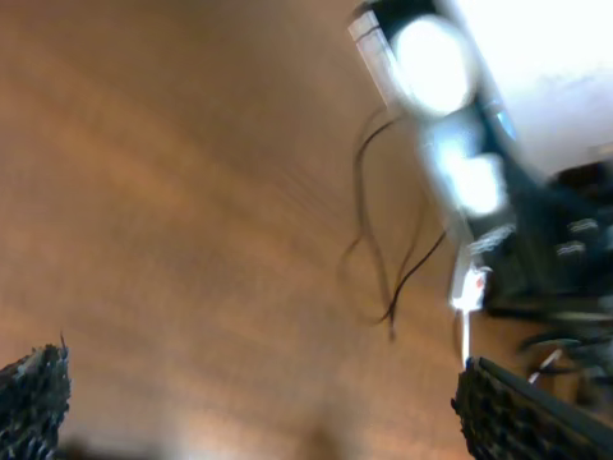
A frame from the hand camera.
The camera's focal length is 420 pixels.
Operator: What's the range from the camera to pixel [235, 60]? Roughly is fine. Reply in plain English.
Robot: Around 51 cm.
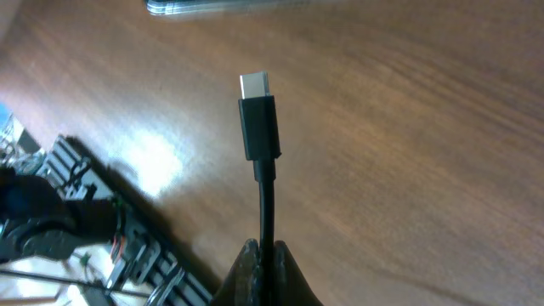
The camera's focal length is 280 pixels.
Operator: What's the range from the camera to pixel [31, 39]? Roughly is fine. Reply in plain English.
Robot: Around 57 cm.
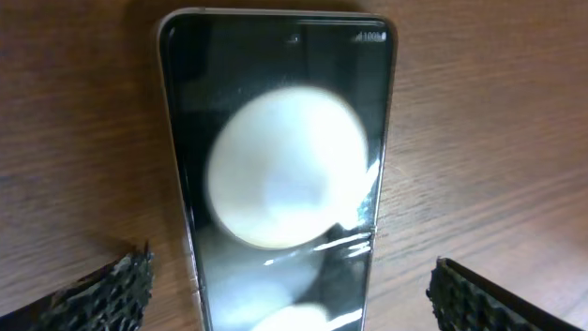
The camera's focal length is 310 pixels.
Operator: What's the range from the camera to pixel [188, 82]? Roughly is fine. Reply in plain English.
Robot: Around 8 cm.
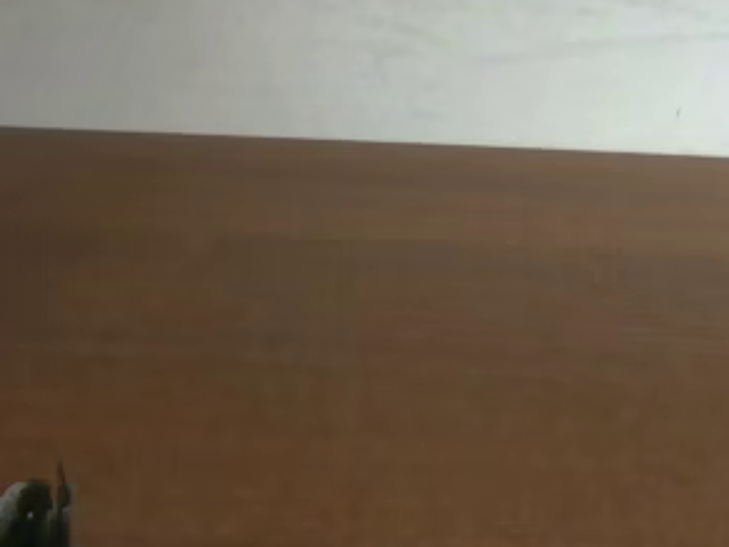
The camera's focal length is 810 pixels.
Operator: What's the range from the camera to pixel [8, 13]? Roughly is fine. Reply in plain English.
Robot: Around 62 cm.
